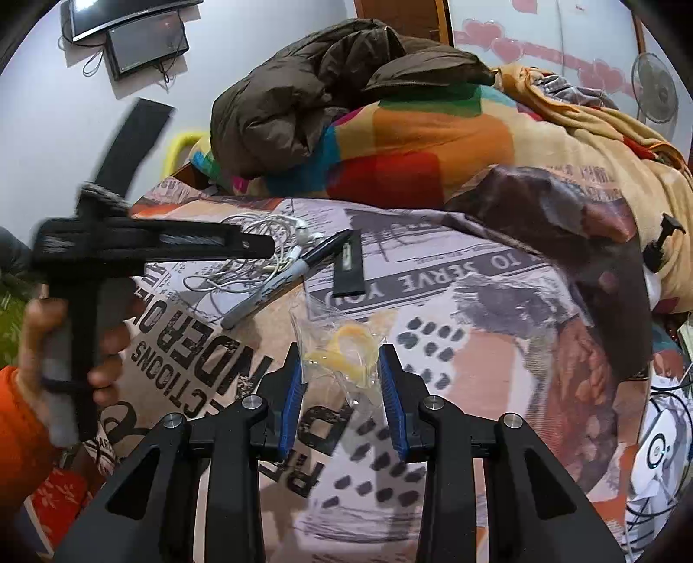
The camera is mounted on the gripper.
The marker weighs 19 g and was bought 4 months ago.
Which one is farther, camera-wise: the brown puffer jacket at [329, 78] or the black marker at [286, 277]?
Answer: the brown puffer jacket
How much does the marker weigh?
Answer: The marker weighs 19 g.
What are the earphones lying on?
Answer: They are lying on a printed bedsheet.
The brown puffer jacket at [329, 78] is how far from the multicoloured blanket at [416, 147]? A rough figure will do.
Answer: approximately 8 inches
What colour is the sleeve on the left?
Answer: The sleeve is orange.
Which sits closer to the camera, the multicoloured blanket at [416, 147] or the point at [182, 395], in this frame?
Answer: the point at [182, 395]
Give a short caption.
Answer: Gripper above small items on a bed
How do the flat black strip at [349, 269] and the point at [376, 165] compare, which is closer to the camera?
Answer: the flat black strip at [349, 269]
